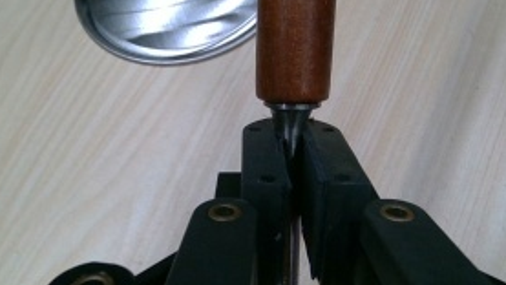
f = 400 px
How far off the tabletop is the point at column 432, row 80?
0 mm
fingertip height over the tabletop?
90 mm
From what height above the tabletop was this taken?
198 mm
